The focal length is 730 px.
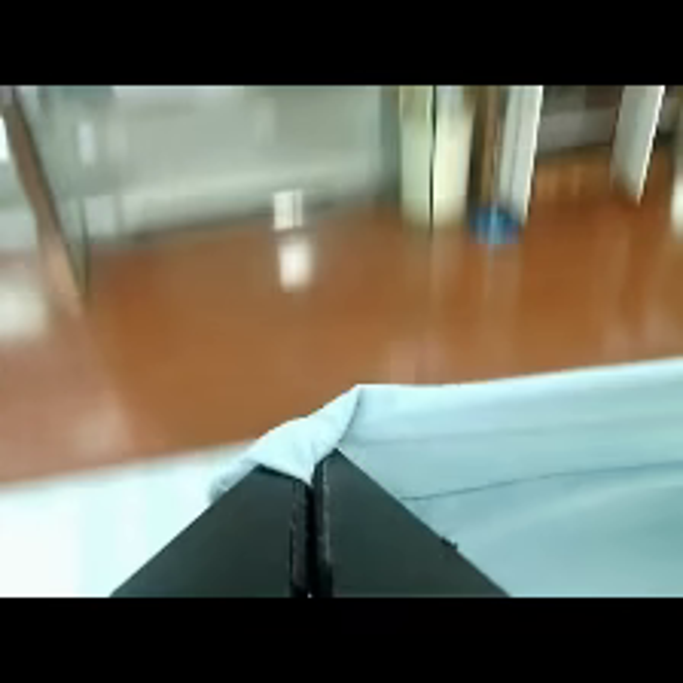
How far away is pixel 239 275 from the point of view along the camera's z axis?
1.31 m

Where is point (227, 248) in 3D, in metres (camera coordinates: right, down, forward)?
(-0.173, -0.199, 1.391)

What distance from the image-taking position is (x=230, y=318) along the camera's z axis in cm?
120.9

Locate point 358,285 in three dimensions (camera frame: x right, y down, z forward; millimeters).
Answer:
(69, -118, 1266)

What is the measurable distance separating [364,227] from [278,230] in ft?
0.55

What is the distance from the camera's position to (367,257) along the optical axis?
133.5 cm

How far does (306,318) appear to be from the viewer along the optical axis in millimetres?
1196

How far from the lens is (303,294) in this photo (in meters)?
1.25

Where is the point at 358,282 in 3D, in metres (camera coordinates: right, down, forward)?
(0.070, -0.124, 1.275)

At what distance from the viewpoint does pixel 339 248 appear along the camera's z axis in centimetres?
136.5

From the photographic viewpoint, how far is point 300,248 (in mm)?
1374

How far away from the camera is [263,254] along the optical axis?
136.7 centimetres

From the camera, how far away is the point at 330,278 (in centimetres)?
128.7
